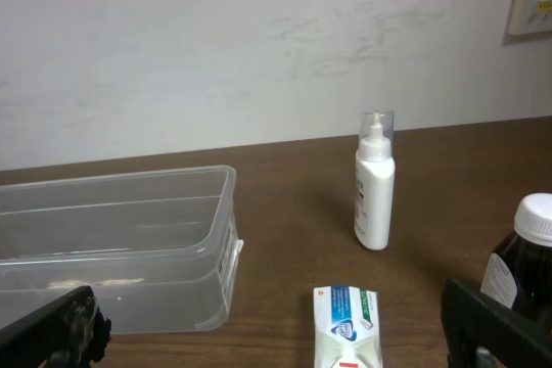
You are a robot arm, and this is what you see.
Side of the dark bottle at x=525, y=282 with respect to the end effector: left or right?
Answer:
right
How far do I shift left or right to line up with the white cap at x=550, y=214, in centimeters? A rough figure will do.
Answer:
right by 17 cm
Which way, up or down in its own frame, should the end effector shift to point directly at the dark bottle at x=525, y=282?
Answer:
down
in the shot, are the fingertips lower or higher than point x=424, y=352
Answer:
higher
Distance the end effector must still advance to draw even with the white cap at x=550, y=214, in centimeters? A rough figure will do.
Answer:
10 cm
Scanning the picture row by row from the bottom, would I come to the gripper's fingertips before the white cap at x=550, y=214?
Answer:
yes
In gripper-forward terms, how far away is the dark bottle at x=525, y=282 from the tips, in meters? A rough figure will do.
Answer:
0.10 m
